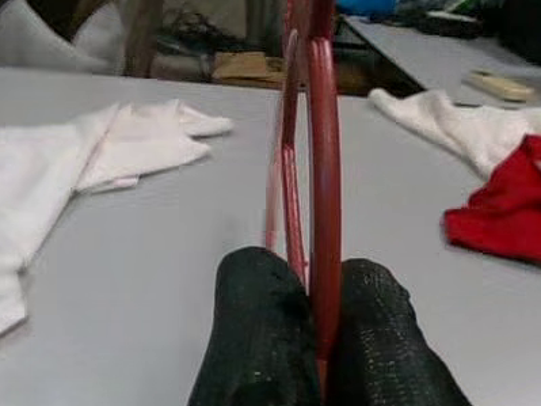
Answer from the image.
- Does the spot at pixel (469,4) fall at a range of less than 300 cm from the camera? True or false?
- True
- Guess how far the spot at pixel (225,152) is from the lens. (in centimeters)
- 56.0 cm
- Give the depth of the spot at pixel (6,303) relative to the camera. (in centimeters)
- 31.2 cm
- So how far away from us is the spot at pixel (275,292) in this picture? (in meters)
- 0.075 m
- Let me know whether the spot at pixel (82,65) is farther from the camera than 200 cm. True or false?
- False
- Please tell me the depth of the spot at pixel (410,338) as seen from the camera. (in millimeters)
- 69 mm
